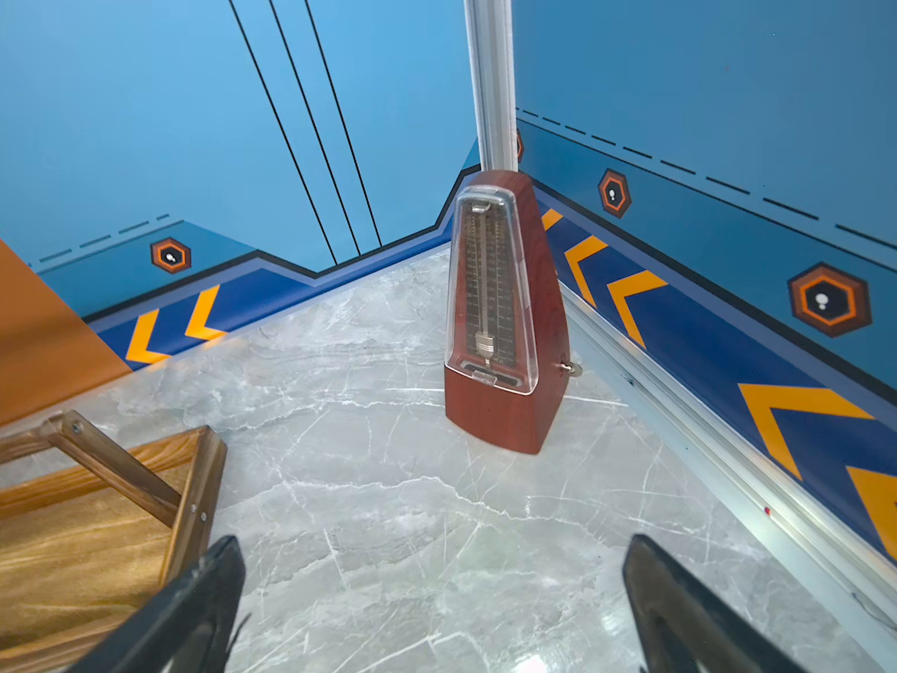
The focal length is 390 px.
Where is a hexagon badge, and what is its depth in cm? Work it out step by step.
Pixel: (829, 294)
Endpoints: (825, 264), (834, 336)
Size in the image = sqrt((834 - 825)^2 + (336 - 264)^2) = 73 px
Real size: about 4.3 cm
Depth = focal length * real size / size in the image = 390 * 4.3 / 73 = 23.0 cm
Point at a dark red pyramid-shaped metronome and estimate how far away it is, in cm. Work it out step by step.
Pixel: (508, 352)
Endpoints: (505, 447), (519, 173)
Size in the image = sqrt((519 - 505)^2 + (447 - 173)^2) = 274 px
Real size: about 20.3 cm
Depth = focal length * real size / size in the image = 390 * 20.3 / 274 = 28.9 cm
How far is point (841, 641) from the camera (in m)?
0.219
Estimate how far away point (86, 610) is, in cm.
30.9
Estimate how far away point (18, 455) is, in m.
0.243
